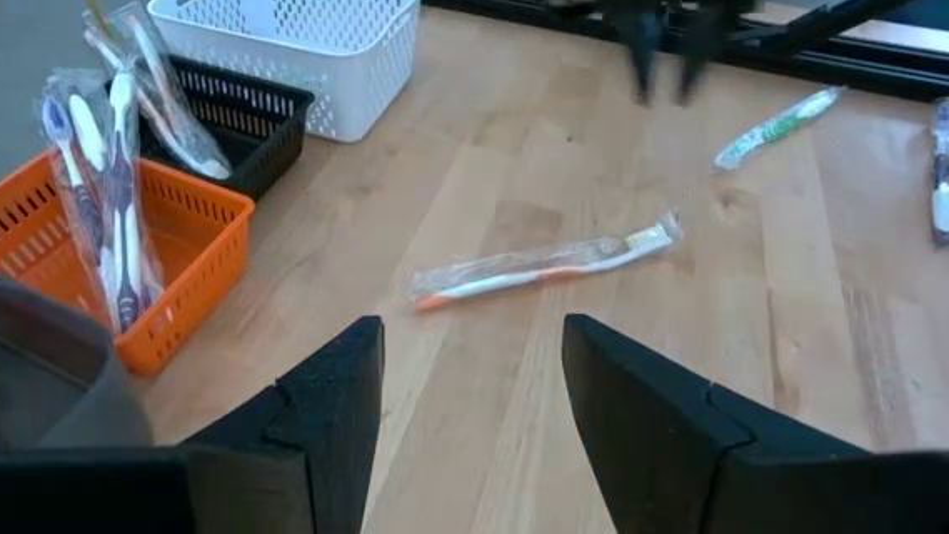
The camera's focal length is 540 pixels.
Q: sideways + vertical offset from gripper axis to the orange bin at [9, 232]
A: left by 26.5 centimetres; down by 5.4 centimetres
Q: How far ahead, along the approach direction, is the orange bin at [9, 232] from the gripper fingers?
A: 21.5 centimetres
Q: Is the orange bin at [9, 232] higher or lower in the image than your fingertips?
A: higher
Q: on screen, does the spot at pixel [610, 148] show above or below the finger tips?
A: above
